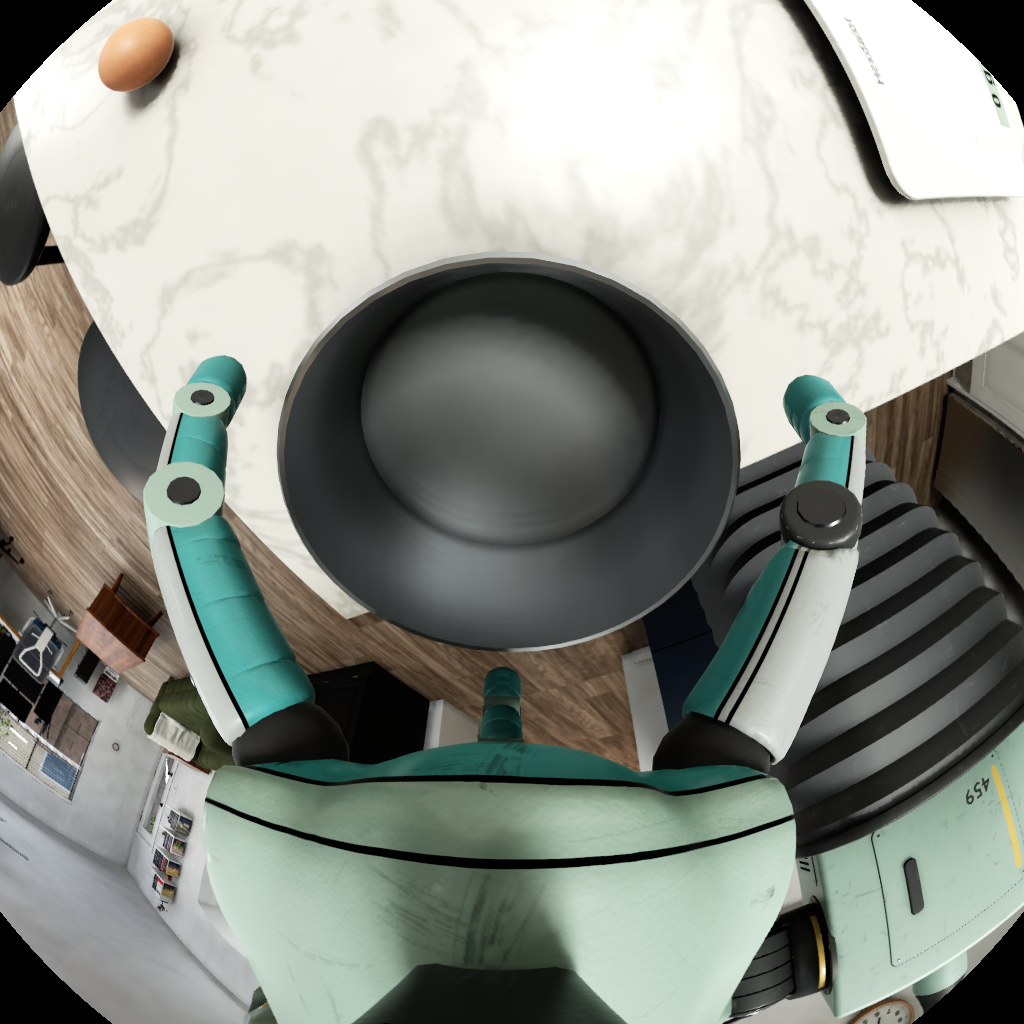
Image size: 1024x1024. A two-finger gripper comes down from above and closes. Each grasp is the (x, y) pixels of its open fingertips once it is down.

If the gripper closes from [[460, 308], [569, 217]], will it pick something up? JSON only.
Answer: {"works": false, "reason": "slips"}

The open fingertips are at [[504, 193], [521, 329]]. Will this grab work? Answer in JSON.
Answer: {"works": true}

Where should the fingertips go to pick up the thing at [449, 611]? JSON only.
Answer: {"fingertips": [[527, 191], [552, 338]]}

